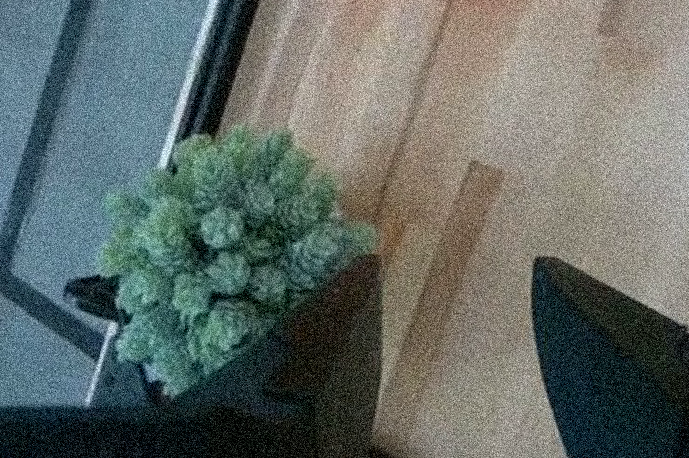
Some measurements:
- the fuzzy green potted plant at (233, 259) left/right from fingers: left 9.1 cm
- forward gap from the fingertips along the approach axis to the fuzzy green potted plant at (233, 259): 15.8 cm
